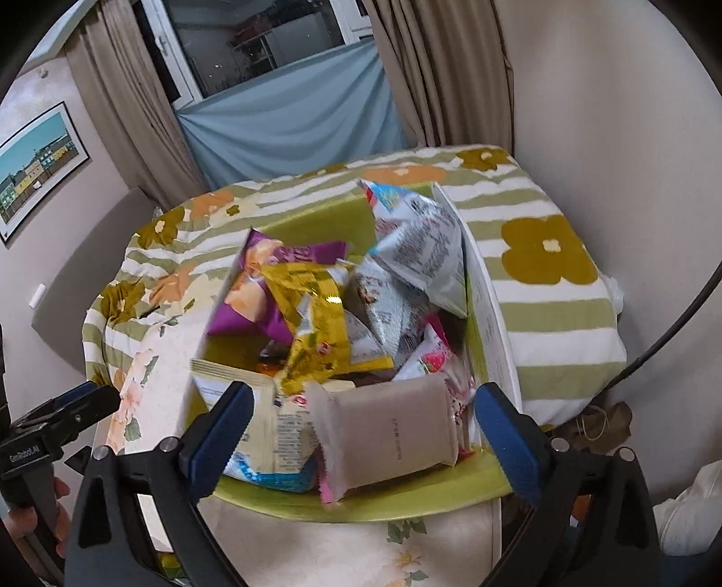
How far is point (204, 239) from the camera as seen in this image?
1.05 meters

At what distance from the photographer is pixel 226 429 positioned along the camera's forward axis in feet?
0.26

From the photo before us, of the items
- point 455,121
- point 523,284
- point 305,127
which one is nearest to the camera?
point 523,284

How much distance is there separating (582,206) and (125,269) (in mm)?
1845

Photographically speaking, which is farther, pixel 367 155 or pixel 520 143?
pixel 367 155

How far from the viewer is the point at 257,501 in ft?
0.46

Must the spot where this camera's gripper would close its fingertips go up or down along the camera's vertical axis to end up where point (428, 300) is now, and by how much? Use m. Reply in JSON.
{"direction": "up", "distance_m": 0.043}

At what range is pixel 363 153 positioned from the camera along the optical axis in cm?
137.2

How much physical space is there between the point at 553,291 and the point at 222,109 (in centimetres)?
171.9

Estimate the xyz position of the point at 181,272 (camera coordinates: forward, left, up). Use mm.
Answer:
(998, 772, 153)

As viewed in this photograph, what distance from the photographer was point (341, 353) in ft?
0.63

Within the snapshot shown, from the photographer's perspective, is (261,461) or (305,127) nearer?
(261,461)

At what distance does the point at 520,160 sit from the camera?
40.17 inches

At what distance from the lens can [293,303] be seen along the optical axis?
8.27 inches

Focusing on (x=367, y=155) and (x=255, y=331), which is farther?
(x=367, y=155)

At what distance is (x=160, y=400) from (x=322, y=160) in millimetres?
1445

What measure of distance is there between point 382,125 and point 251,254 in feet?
4.43

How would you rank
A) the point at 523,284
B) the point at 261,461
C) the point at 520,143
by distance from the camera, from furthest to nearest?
the point at 520,143 → the point at 523,284 → the point at 261,461

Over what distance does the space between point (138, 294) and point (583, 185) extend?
1.72m

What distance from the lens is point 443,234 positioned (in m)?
0.21

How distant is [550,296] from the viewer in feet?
1.63

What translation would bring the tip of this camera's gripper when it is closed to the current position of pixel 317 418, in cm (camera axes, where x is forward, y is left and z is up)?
(3.2, 2.9, -3.1)

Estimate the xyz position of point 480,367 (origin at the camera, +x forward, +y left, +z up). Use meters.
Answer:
(0.200, -0.092, -0.046)

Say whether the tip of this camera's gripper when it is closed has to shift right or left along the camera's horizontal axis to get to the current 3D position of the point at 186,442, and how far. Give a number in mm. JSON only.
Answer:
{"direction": "left", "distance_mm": 54}

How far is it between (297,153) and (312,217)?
132.7 centimetres

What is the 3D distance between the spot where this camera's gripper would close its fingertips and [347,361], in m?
0.07

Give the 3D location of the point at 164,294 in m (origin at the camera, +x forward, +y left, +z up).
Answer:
(0.930, 0.811, 0.060)
